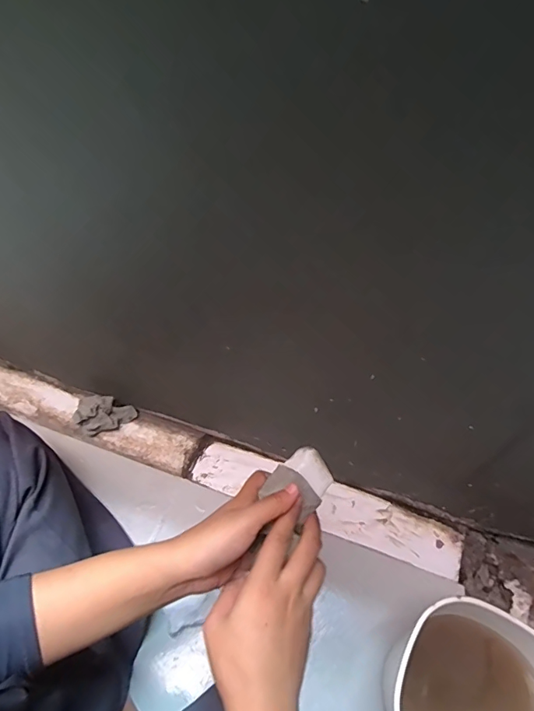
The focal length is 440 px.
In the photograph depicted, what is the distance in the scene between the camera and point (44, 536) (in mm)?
438

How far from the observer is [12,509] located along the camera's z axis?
0.43 meters

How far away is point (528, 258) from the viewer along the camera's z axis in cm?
42.8

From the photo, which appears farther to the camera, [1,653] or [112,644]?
[112,644]

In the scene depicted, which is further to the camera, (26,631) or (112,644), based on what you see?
(112,644)

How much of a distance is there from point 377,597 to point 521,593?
0.18 m

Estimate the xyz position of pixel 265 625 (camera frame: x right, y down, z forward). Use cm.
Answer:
(-0.1, 19.3, 31.7)

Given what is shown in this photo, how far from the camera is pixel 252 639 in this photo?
1.017 feet

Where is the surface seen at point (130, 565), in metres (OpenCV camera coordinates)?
(-0.104, 0.160, 0.339)

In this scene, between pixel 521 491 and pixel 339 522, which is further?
pixel 339 522

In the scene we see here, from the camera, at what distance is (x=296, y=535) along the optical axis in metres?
0.38

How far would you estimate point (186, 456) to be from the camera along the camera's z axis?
0.62 metres

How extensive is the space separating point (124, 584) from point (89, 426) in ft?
1.07

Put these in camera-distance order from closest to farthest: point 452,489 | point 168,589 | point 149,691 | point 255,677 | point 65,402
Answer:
point 255,677
point 168,589
point 452,489
point 149,691
point 65,402

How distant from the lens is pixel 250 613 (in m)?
0.32

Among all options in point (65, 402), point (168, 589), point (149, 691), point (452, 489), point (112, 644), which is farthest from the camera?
point (65, 402)

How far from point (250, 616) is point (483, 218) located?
40.5 cm

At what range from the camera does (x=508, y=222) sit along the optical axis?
1.400 feet

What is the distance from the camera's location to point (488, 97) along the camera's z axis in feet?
1.28

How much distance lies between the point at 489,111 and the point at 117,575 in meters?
0.50

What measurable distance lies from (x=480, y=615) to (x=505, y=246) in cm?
34.5

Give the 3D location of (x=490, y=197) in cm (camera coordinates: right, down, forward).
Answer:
(21.3, -15.0, 42.4)

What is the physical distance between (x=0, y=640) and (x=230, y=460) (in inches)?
13.48
